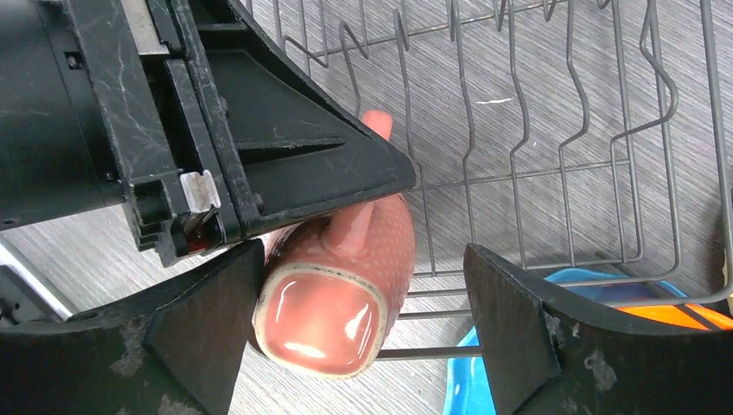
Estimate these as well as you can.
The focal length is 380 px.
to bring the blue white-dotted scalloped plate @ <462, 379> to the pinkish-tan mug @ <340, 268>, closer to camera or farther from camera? closer
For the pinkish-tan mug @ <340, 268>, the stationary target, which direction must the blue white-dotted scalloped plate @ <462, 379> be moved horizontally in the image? left
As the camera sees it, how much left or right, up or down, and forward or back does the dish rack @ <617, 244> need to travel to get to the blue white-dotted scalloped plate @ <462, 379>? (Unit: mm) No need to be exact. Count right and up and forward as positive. -105, -97, 10
